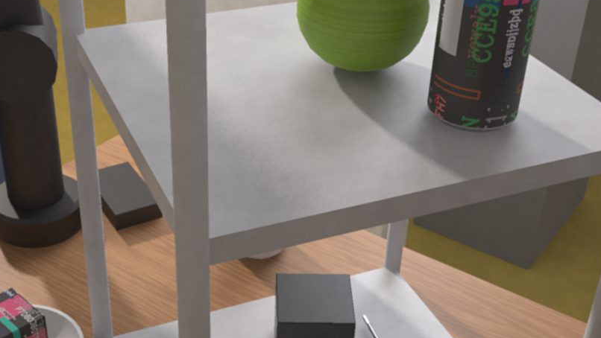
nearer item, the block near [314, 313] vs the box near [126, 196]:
The block
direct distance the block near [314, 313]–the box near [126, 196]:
12.2 in
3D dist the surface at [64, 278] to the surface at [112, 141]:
10.0 in
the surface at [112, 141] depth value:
42.1 in
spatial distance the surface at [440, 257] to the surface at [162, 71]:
76.3 in
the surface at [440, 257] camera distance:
95.5 in
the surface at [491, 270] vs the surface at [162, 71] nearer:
The surface at [162, 71]
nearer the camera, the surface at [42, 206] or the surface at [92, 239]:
The surface at [92, 239]
